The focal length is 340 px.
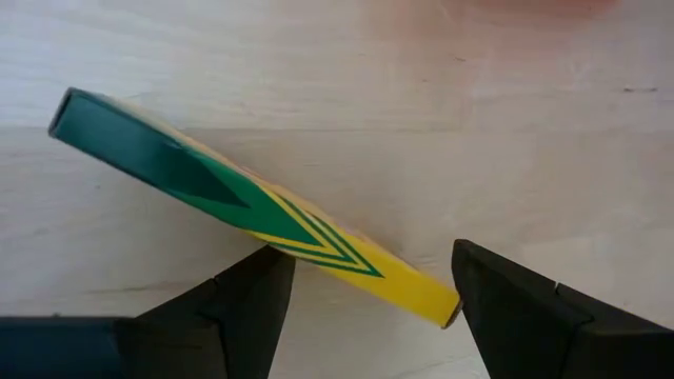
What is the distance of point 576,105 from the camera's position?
0.478 feet

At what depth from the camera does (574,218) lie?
5.96 inches

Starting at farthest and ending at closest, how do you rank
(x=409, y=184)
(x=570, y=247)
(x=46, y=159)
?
(x=570, y=247) → (x=409, y=184) → (x=46, y=159)

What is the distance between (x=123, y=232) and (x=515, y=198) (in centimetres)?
14.2

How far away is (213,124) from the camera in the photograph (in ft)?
0.339

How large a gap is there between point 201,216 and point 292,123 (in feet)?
0.133

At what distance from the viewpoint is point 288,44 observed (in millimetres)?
108

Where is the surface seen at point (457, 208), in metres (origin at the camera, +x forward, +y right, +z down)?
(0.132, 0.046, 0.006)

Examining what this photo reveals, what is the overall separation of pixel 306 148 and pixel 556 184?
0.362ft

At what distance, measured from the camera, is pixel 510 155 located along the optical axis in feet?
0.451

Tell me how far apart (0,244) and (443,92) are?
0.143 m

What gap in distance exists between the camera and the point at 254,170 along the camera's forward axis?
4.25 inches

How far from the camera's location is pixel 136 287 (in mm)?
101

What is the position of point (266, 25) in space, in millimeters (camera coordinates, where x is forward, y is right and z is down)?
(105, -23, -52)

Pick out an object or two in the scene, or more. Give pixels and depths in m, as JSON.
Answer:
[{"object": "tilted yellow-and-green packet", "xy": [253, 205], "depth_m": 0.076}]

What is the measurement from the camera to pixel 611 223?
0.159 metres

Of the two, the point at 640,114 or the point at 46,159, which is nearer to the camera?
the point at 46,159

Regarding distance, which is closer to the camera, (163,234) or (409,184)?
(163,234)
